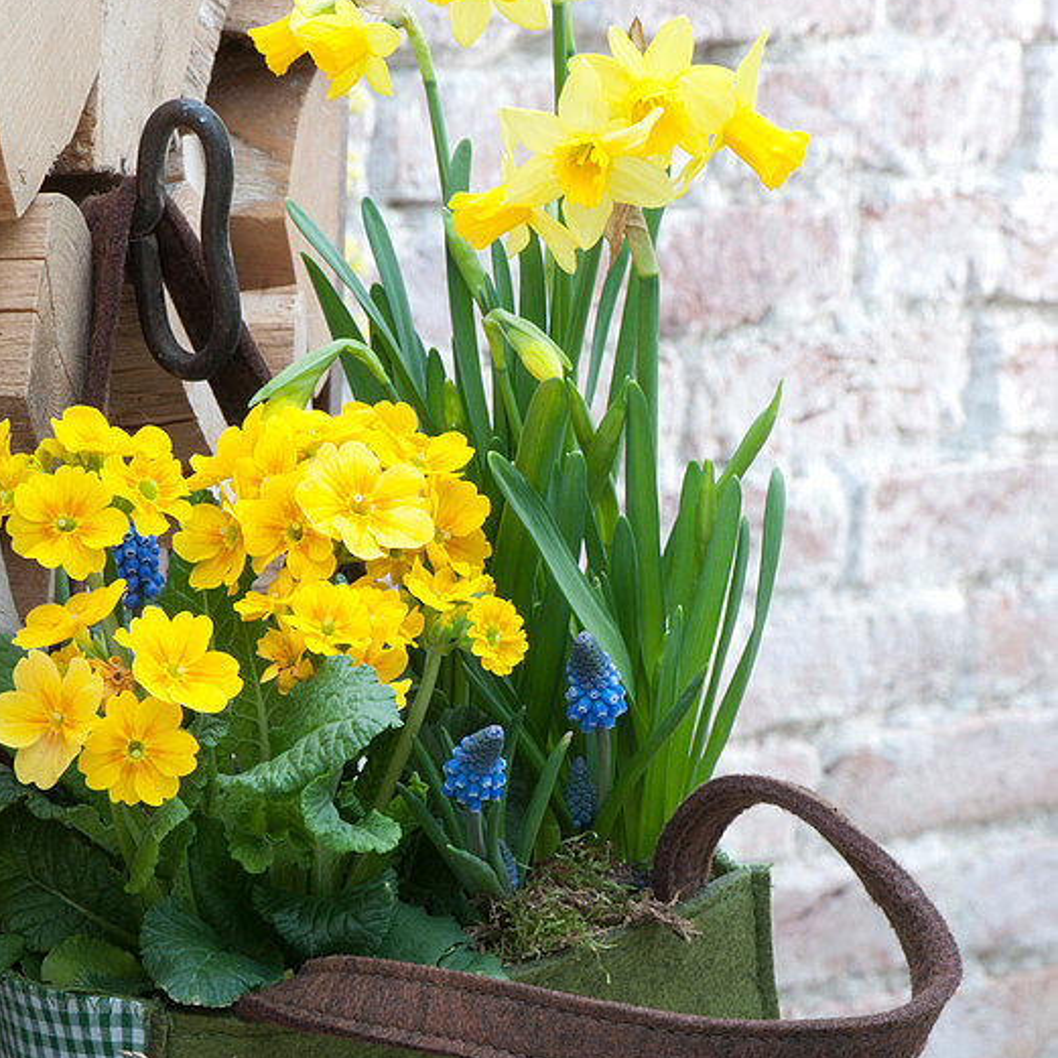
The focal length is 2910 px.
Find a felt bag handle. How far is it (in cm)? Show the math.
Position in the image: (648, 1032)
Endpoints: (238, 1012), (955, 959)
Apparent span = sqrt((955 - 238)**2 + (1012 - 959)**2) = 719 px
Actual span ~ 22.9 cm
Depth = focal length * actual span / apparent span = 2910 * 22.9 / 719 = 92.7 cm
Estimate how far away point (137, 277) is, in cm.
107.6
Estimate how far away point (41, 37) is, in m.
1.002
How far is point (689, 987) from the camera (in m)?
1.025
